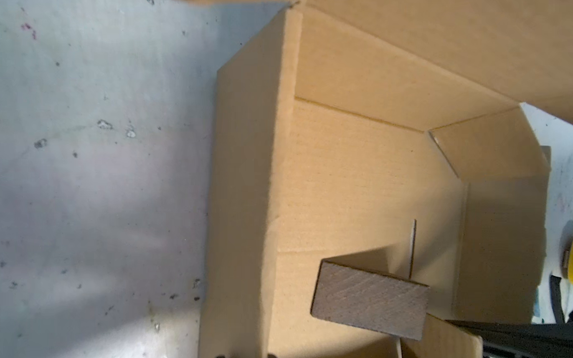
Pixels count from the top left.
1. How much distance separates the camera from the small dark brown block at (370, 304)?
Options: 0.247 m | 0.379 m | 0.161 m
0.161 m
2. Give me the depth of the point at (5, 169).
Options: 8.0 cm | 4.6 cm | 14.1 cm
8.0 cm
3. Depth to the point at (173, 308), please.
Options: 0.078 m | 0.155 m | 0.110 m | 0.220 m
0.110 m
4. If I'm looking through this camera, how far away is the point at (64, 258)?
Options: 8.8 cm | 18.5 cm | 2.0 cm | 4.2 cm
8.8 cm
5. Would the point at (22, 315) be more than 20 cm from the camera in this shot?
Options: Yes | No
No
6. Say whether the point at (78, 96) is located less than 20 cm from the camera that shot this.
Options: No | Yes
Yes
